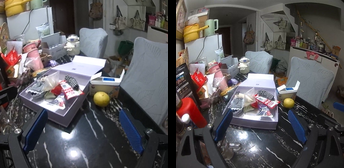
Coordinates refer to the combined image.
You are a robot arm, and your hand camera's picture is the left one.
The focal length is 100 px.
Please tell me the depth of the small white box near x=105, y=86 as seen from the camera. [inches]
15.1 inches
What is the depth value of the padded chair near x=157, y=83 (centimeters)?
48.1 centimeters
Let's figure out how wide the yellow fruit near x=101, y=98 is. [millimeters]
60 millimeters
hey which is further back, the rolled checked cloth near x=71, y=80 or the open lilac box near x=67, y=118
The rolled checked cloth
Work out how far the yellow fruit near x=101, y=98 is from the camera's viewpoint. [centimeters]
34.3 centimeters
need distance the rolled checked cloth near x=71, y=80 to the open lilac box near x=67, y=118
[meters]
0.137 meters
